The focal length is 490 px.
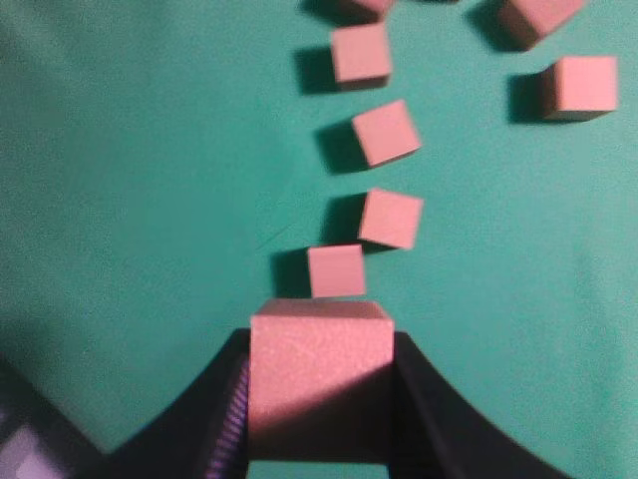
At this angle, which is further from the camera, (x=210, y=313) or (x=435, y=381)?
(x=210, y=313)

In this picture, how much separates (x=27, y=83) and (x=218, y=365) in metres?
0.315

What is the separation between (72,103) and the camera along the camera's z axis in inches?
12.81

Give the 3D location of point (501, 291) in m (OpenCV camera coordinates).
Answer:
(0.112, 0.044, 0.304)

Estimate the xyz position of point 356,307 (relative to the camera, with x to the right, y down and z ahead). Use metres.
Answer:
(0.009, 0.021, 0.120)

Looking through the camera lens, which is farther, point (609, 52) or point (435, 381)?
point (609, 52)

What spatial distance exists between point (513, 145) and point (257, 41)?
17.5 centimetres

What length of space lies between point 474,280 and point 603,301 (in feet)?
0.259

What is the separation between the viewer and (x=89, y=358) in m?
0.321

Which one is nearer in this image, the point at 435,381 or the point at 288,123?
the point at 435,381

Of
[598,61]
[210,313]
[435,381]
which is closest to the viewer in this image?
[435,381]

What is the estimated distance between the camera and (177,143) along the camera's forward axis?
0.318 metres

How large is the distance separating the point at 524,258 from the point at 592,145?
81 mm

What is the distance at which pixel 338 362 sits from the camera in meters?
0.104

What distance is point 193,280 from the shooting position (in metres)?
0.317

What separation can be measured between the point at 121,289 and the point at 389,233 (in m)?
0.178

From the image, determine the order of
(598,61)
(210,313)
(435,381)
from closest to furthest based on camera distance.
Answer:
(435,381) < (598,61) < (210,313)

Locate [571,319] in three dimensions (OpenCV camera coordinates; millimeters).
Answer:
(154, 60, 303)

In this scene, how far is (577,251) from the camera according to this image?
304 mm

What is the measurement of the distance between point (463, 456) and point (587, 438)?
0.289m

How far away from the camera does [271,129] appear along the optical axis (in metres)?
0.314

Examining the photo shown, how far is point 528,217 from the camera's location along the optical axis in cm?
30.5

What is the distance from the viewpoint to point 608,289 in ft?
0.992
